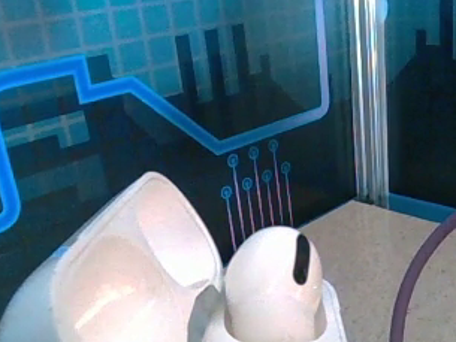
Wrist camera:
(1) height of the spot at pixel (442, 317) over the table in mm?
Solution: 0 mm
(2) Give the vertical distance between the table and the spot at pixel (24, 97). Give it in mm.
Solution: 266 mm
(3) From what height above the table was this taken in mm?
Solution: 361 mm
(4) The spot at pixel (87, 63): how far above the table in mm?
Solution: 285 mm
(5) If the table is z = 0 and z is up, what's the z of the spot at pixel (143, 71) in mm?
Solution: 265 mm
